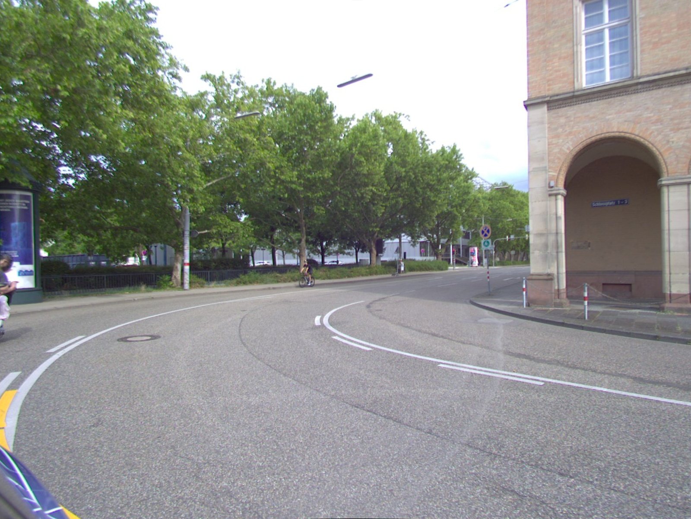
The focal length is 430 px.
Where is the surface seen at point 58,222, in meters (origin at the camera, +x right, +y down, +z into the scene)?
(-15.72, -1.95, 24.24)

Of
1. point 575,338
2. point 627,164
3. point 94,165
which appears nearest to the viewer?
point 575,338

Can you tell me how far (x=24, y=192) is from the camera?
1605 cm

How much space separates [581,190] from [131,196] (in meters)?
21.1

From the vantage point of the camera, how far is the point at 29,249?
16071mm

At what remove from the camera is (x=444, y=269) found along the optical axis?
60.3m

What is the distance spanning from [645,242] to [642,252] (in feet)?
1.05

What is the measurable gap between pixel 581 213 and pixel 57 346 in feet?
50.3

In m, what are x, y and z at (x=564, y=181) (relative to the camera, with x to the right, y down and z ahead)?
(6.42, -2.21, 12.40)

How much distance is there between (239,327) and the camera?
10.3 m

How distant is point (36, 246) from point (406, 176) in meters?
28.3

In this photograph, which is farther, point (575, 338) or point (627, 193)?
point (627, 193)

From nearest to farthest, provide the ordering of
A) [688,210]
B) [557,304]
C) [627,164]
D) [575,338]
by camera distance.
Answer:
[575,338] < [688,210] < [557,304] < [627,164]

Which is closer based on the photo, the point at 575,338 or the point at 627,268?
the point at 575,338

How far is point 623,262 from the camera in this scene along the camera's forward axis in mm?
13980

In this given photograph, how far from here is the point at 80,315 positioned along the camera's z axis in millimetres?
13263

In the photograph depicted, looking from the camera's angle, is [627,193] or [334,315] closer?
[334,315]

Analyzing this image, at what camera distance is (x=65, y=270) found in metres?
25.7

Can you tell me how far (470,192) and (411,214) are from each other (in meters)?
14.8

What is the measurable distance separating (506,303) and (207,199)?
17.9 meters

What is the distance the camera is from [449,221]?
59.2 m

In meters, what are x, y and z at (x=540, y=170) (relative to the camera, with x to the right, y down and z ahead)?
(5.74, -2.54, 12.43)

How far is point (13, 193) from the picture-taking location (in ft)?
51.6
